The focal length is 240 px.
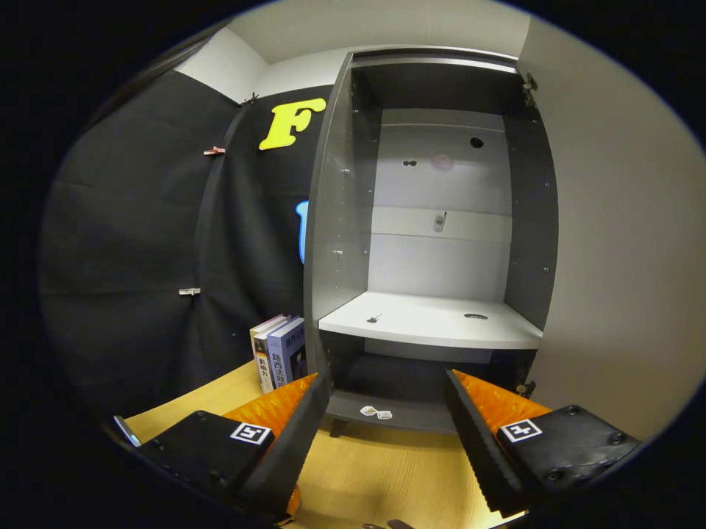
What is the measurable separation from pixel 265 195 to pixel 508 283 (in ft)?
2.67

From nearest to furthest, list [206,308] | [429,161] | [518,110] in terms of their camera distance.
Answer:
[518,110] → [429,161] → [206,308]

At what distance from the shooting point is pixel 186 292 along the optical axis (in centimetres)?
75.8

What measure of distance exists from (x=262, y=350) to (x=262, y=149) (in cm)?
82.8

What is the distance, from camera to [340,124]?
0.33 metres

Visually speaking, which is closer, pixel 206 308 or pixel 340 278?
pixel 340 278

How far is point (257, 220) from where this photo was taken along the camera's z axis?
2.560 feet

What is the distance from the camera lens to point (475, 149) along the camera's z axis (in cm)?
46.0

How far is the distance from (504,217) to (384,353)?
47.2cm

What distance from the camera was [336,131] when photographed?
32.4 cm

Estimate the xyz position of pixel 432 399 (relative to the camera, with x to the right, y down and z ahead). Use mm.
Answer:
(138, 285, 354)

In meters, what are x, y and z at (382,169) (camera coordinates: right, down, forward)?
(0.065, -0.264, 0.532)

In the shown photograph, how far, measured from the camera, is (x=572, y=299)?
0.577 ft

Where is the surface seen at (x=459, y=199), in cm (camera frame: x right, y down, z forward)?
(23.7, -17.1, 47.9)

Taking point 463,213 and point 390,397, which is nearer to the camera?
point 390,397

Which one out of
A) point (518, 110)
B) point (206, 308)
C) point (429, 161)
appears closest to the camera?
point (518, 110)

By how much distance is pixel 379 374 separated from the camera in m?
0.46

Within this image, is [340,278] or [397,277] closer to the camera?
[340,278]

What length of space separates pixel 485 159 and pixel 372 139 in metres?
0.28

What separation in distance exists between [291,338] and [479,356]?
440mm

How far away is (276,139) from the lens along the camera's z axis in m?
0.79

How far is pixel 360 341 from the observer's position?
533mm

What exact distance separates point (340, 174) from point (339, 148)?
5.2 cm
